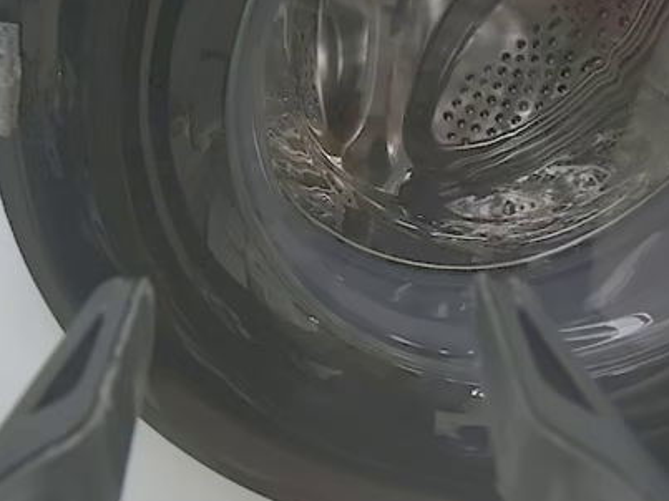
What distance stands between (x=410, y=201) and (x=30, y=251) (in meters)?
0.203

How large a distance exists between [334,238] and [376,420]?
10.3 cm

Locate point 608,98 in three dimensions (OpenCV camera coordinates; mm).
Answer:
(146, -81, 438)

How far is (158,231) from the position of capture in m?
0.380

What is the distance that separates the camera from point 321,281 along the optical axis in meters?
0.437

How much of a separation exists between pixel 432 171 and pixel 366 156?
3.9 cm

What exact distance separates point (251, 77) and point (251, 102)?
13 mm

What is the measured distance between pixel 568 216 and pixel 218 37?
0.238 metres

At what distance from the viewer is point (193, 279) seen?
397mm

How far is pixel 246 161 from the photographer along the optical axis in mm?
394

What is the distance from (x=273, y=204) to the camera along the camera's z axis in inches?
16.29

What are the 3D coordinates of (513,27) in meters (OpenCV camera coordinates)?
(0.089, -0.111, 0.408)

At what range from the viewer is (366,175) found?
17.61 inches

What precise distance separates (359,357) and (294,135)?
12.3 centimetres

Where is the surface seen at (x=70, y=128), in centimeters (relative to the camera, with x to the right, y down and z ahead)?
(-11.0, -5.1, 34.2)

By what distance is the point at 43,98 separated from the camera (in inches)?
13.12

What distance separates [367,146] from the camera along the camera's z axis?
43.9 centimetres

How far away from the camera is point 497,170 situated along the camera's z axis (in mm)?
458
